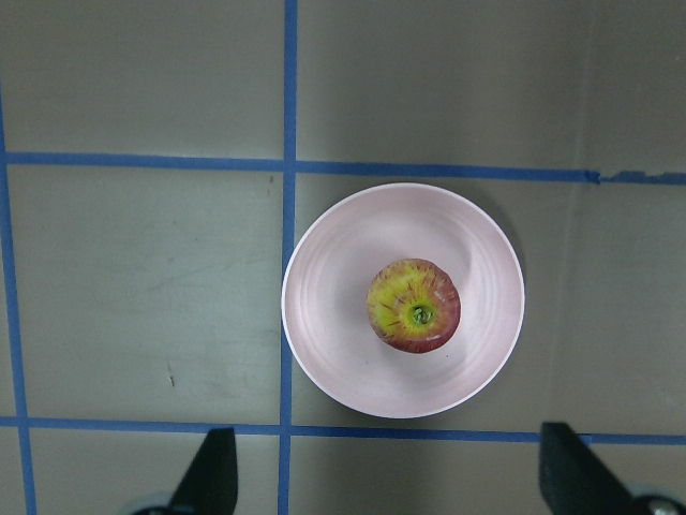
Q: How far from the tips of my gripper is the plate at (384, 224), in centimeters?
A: The fingertips are 27.0 cm from the plate at (384, 224).
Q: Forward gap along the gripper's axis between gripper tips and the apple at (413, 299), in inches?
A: Looks like 7.9 in.
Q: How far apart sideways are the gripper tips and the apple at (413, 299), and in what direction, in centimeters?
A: It's 3.6 cm to the right.
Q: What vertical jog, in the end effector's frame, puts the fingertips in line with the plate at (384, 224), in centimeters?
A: The TCP, moving up or down in the gripper frame to center on the plate at (384, 224), needs to go 5.9 cm up.
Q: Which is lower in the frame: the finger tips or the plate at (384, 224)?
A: In the frame, the finger tips appear lower than the plate at (384, 224).
